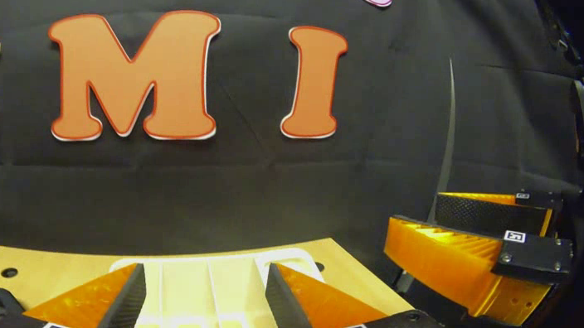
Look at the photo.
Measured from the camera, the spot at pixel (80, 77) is 0.38 m away.
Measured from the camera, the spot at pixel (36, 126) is 0.37 m away.
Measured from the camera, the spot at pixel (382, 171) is 0.79 m away.
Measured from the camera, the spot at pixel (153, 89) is 0.47 m away.
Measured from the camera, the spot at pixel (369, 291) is 0.58 m away.
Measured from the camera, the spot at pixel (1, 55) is 0.27 m away.
